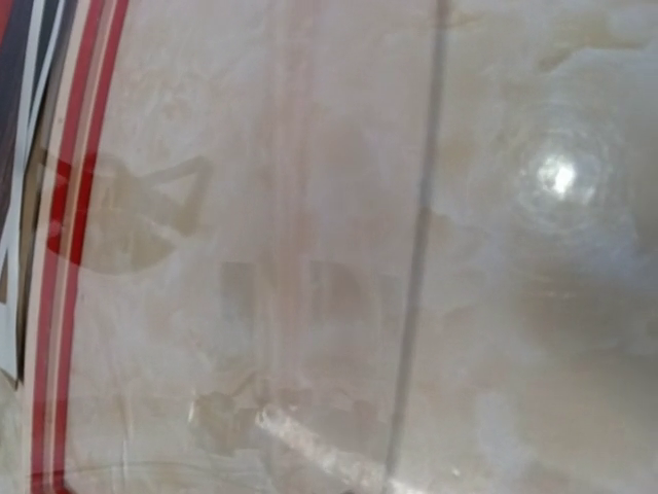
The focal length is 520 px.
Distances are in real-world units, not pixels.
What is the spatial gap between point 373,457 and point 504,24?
136mm

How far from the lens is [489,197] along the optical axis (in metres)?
0.140

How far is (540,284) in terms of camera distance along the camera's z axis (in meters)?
0.130

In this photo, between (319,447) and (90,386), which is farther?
(90,386)

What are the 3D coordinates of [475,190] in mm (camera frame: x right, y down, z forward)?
(42, -16, 142)

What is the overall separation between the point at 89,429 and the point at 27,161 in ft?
0.612

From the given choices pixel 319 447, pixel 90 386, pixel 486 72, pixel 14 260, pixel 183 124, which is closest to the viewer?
pixel 486 72

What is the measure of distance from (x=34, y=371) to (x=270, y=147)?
0.693ft

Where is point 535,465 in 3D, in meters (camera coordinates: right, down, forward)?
(0.057, 0.058, 0.129)

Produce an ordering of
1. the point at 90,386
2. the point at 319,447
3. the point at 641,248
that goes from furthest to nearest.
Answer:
the point at 90,386
the point at 319,447
the point at 641,248

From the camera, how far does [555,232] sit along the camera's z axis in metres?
0.128

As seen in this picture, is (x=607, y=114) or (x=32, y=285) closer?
(x=607, y=114)

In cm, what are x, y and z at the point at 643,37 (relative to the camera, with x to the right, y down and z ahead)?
(8.0, -5.2, 11.4)

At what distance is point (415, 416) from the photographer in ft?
0.498

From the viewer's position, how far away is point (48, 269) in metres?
0.290

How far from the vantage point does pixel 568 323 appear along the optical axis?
0.126m

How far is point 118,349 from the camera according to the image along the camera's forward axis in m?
0.255

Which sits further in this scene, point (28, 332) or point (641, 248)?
point (28, 332)

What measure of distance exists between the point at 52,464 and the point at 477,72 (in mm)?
324

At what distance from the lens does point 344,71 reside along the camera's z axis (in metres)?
0.171

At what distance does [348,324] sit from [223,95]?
0.108 meters

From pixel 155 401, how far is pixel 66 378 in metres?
0.096

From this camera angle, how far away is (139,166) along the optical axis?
246 millimetres
